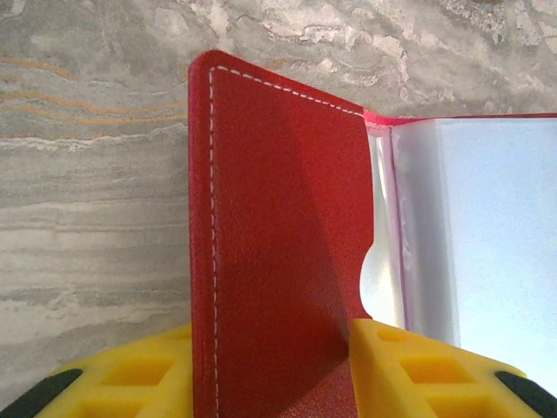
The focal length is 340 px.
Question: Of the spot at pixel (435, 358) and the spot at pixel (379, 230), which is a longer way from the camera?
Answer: The spot at pixel (379, 230)

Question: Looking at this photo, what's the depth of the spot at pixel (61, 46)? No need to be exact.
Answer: 85 millimetres

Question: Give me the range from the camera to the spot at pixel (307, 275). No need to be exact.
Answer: 79 millimetres

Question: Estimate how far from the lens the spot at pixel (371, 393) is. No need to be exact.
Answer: 72 millimetres

